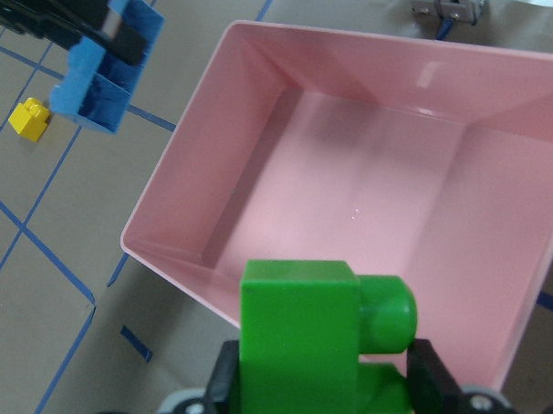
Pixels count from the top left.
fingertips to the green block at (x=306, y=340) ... 36 millimetres
